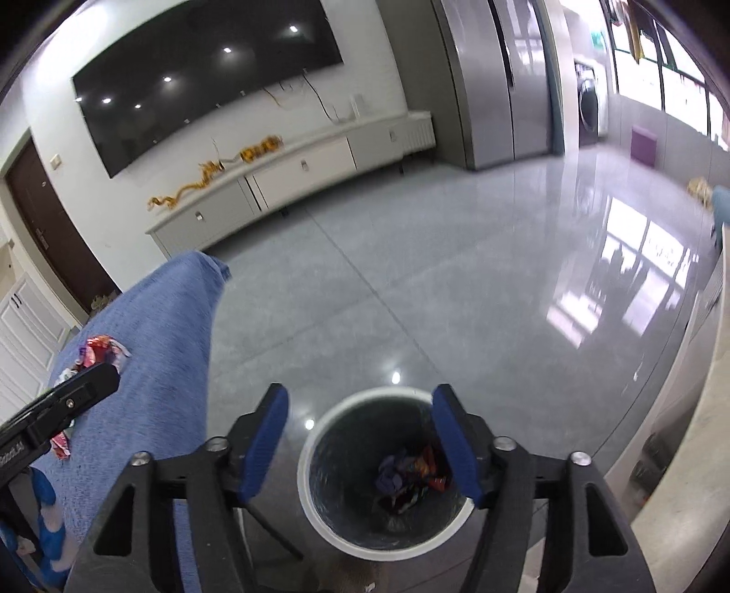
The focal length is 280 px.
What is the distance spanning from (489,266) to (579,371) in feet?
1.595

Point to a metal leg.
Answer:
(273, 534)

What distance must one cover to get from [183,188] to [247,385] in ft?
4.225

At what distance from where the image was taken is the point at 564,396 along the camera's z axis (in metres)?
0.551

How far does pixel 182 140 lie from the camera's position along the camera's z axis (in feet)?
3.810

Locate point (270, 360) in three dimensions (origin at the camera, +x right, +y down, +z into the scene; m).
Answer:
(-0.292, 0.137, 0.879)

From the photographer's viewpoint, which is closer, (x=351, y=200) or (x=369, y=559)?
(x=369, y=559)

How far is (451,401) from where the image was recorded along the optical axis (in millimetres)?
100

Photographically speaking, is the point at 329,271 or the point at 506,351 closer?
the point at 506,351

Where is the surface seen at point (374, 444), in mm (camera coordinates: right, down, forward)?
(26, 229, 473)

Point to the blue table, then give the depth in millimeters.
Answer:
[159, 346], 286 millimeters

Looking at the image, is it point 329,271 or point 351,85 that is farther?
point 351,85

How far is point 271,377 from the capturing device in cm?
82.8

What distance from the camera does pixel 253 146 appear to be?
1393mm

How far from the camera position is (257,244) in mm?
1466

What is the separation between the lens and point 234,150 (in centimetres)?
136.2

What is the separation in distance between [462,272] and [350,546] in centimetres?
87.5

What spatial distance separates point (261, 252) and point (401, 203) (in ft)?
2.528

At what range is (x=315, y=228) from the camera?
1.397 metres
